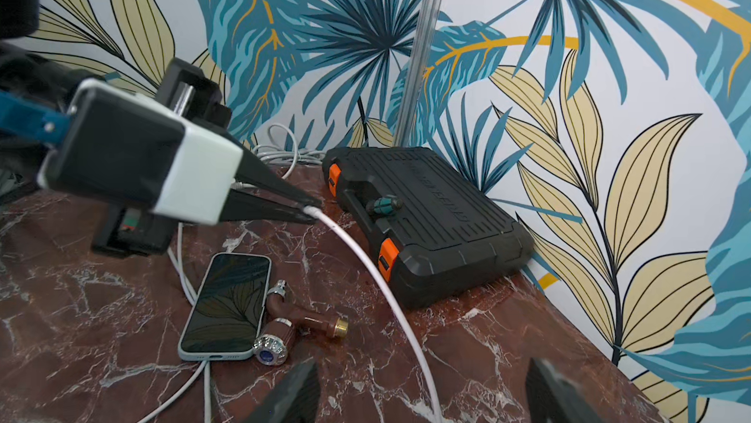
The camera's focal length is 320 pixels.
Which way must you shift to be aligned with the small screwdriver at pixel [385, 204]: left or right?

left

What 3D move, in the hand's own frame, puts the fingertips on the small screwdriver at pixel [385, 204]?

left 2.3 inches; down 5.8 inches; forward 14.9 inches

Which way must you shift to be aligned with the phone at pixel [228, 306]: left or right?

left

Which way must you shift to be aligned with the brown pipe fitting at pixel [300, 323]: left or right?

left

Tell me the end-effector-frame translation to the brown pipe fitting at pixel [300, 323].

left 5.9 inches; down 8.5 inches; forward 8.7 inches

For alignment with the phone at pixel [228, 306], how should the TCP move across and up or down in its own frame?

left 9.2 inches; down 7.6 inches

